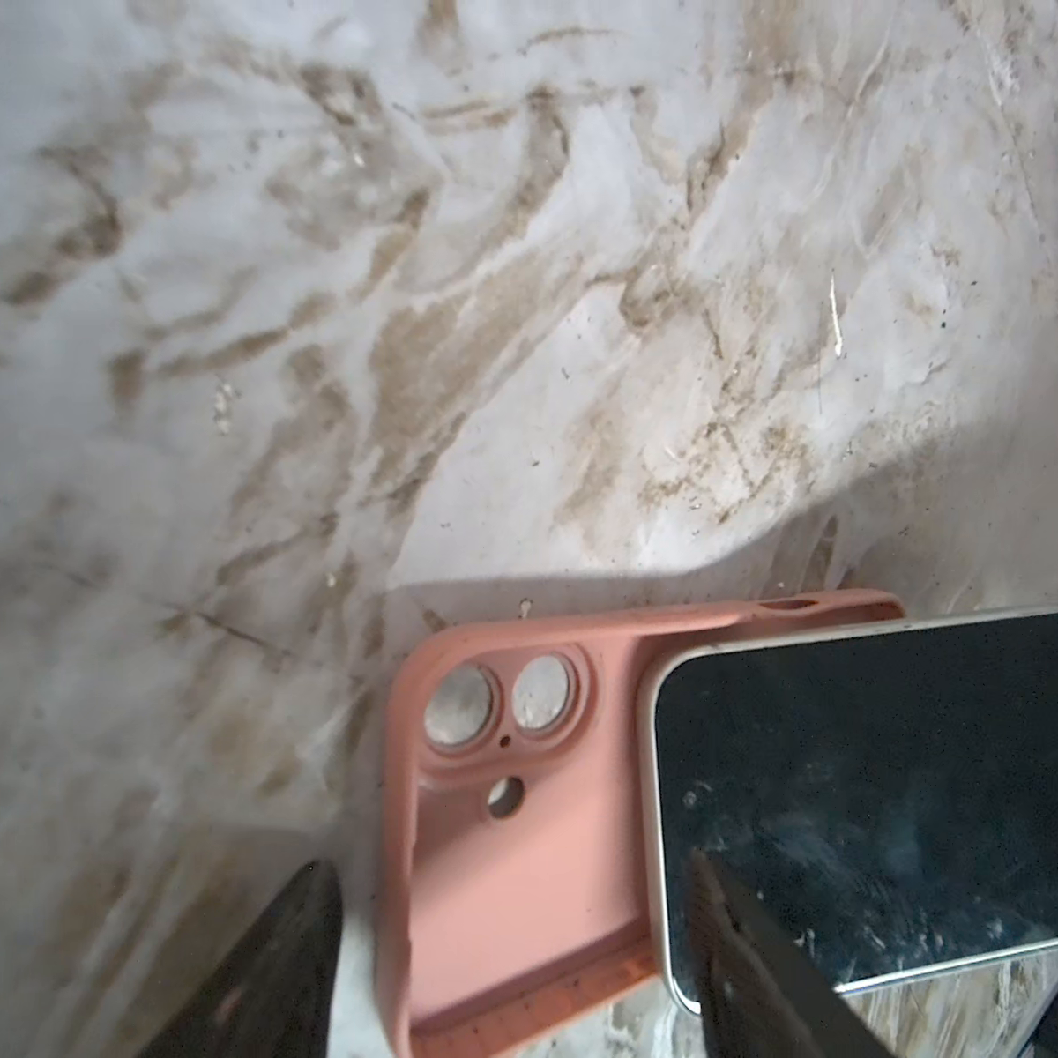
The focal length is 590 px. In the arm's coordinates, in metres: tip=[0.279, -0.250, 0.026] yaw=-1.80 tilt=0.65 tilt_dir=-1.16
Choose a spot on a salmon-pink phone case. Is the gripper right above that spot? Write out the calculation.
Salmon-pink phone case: pixel (516, 942)
Where the gripper would land: (460, 849)
Error right in the picture ≈ 0.012 m
Error up in the picture ≈ -0.022 m
Picture right, in the arm's axes = (cos(yaw), sin(yaw)) = (cos(-1.80), sin(-1.80)) = (-0.227, -0.974)
Picture up, in the arm's axes = (-sin(yaw), cos(yaw)) = (0.974, -0.227)
Move = error right * picture right + error up * picture up = 0.012 * (-0.227, -0.974) + (-0.022) * (0.974, -0.227) = (-0.024, -0.007) m
Target = tip + move = (0.279, -0.250) + (-0.024, -0.007) = (0.255, -0.257) m
Distance to move = sqrt((-0.024)^2 + (-0.007)^2) = 0.025 m
Lined up (within 0.02 m)? 0.025 >= 0.02, so no
